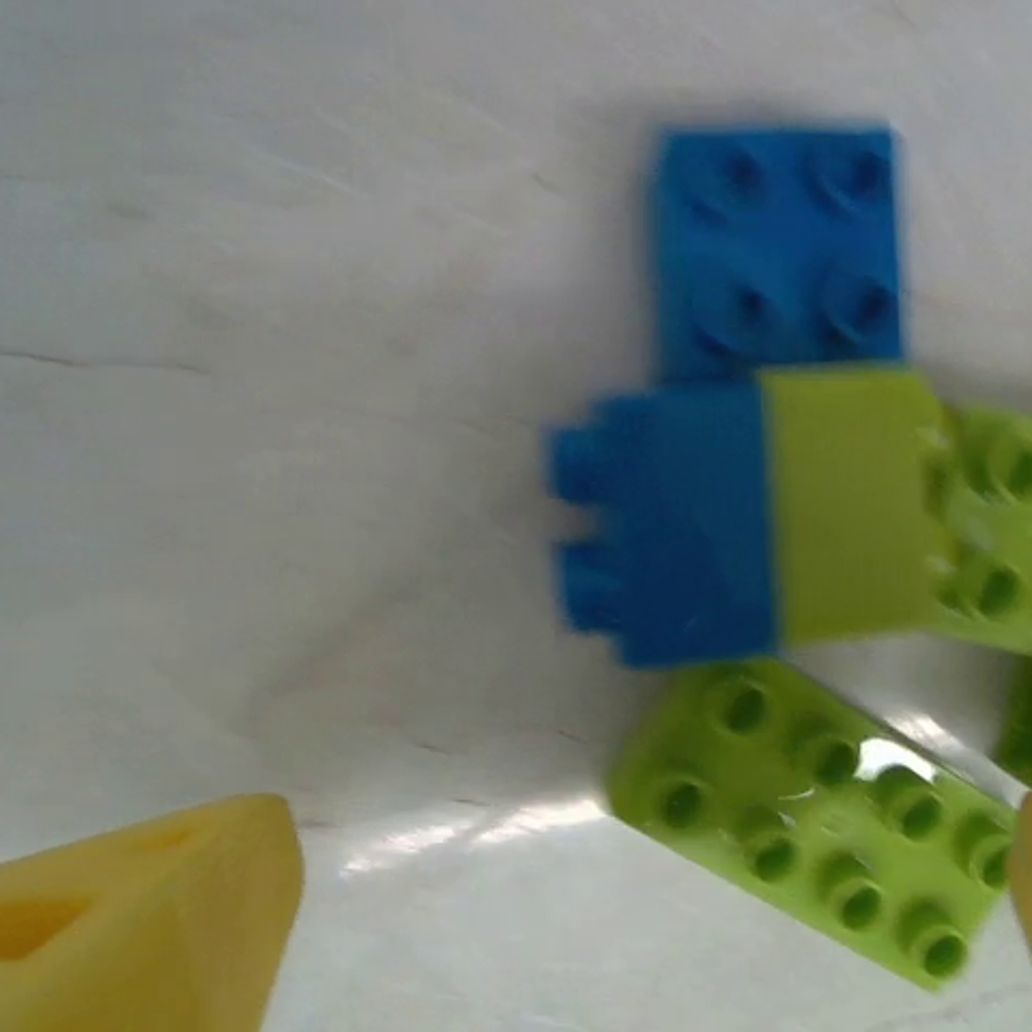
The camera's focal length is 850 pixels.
<question>Pulling the lime green lego at (x=766, y=779) to centre it in the picture: is the leading edge its right or left side?</question>
<answer>left</answer>
<question>Which way does the blue lego at (x=775, y=220) travel if it's shoved inward, toward the photo's middle, left or right?</question>
<answer>left</answer>
